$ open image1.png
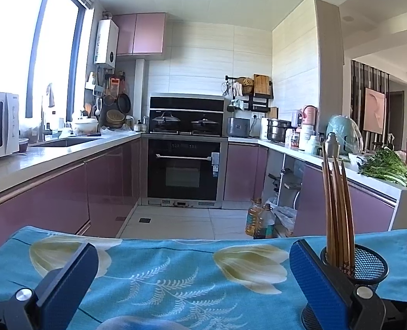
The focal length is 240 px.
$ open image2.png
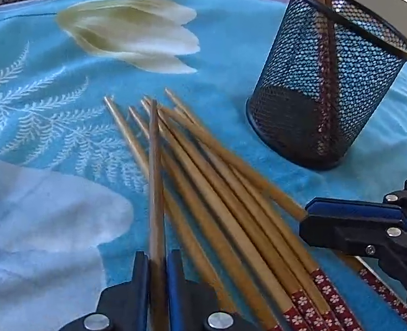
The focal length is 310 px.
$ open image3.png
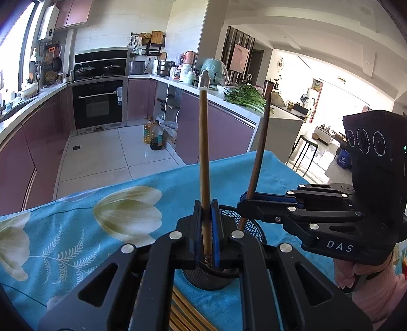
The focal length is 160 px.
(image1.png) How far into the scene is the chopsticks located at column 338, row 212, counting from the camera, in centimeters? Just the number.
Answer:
26.3
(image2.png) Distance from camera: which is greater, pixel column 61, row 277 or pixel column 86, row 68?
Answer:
pixel column 86, row 68
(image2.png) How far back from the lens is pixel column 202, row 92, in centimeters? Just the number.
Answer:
21.8
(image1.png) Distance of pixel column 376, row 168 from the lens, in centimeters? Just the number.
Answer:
82.9
